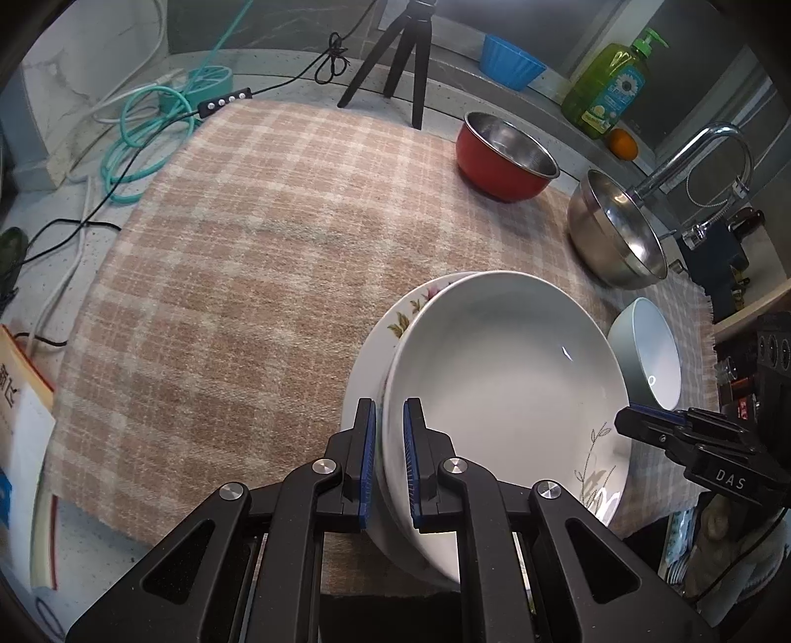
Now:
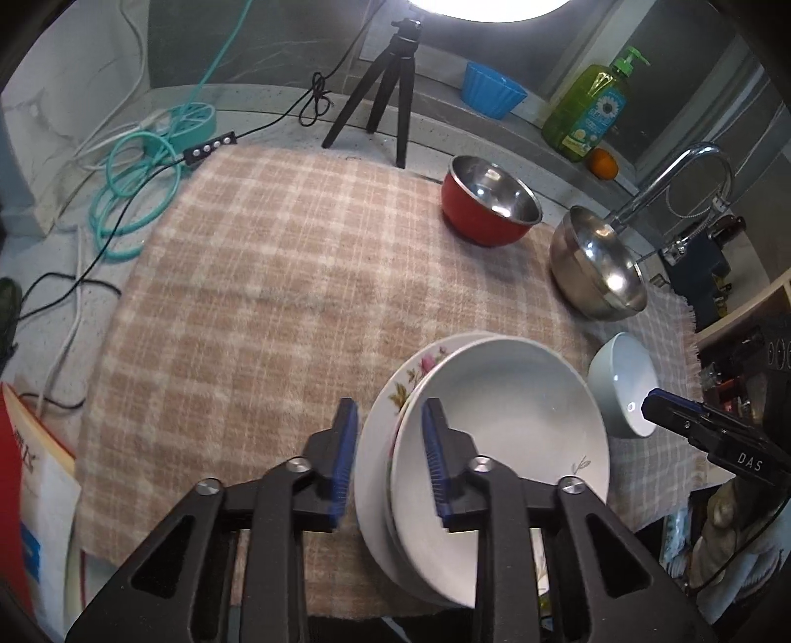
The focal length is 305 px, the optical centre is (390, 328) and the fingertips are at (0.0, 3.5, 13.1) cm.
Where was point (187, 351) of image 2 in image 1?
[179, 279]
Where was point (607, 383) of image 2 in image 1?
[630, 347]
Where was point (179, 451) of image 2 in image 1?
[157, 381]
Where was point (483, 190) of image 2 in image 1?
[498, 145]
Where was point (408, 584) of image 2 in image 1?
[399, 559]
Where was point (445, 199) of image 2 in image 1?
[460, 151]
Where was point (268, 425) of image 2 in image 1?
[254, 355]
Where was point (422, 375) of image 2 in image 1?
[425, 304]
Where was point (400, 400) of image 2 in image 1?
[400, 331]
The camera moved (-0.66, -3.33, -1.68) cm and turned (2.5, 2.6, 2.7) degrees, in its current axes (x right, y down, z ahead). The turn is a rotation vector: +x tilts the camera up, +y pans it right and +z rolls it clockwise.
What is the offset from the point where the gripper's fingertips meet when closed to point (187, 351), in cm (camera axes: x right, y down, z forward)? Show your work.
In image 1: (179, 279)
Lens distortion: too large to triangulate
Estimated depth ≈ 16.9 cm
Right of the camera ≈ -13.4 cm
Down from the camera ≈ 1.6 cm
From the fingertips = (right, down, depth) − fingertips = (-13.4, 1.6, 16.9) − (0.0, 3.5, 13.1) = (-13.4, -1.9, 3.8) cm
Is that point where the fingertips would close? no
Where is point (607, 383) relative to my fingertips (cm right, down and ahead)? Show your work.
In image 1: (630, 347)
Lens distortion: too large to triangulate
Estimated depth ≈ 20.7 cm
Right of the camera ≈ 18.4 cm
Down from the camera ≈ 4.7 cm
From the fingertips = (right, down, depth) − fingertips = (18.4, 4.7, 20.7) − (0.0, 3.5, 13.1) = (18.4, 1.2, 7.6) cm
Is that point where the fingertips would close? no
